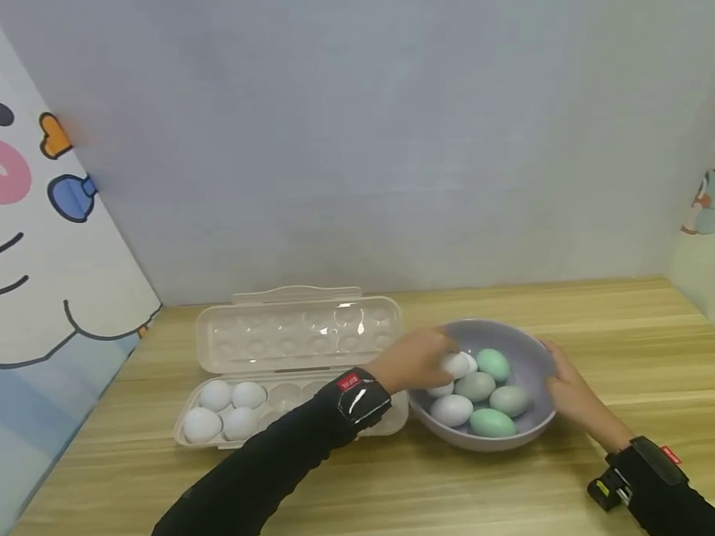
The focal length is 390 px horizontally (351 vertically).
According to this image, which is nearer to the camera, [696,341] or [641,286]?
[696,341]

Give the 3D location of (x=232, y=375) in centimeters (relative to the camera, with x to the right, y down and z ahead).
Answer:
(-18.0, 17.4, 59.2)

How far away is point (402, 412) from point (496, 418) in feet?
0.42

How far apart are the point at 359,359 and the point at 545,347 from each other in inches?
10.68

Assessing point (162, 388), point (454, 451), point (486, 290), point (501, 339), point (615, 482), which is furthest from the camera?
point (486, 290)

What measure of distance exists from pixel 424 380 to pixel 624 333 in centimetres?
37.8

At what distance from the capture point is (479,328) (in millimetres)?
577

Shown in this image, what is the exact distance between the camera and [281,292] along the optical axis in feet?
1.96

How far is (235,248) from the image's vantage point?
27.70 inches

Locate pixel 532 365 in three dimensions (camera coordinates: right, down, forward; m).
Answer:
(0.247, 0.152, 0.521)

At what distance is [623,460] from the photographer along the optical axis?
0.36 metres

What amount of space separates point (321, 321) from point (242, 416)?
17.3cm

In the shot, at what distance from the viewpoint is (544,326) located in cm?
59.5

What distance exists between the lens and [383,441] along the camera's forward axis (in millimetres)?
514

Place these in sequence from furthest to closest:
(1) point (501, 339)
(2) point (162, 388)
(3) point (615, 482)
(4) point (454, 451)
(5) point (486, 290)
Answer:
1. (5) point (486, 290)
2. (2) point (162, 388)
3. (1) point (501, 339)
4. (4) point (454, 451)
5. (3) point (615, 482)

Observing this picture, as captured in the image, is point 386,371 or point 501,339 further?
point 501,339

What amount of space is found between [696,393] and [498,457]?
11.88 inches

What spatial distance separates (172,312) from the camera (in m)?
0.79

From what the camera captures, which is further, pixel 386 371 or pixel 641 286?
pixel 641 286

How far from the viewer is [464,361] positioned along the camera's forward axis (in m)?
0.51

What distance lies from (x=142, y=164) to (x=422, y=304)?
510 millimetres

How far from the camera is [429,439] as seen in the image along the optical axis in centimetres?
50.4

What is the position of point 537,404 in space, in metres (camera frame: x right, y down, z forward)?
(0.246, 0.208, 0.503)
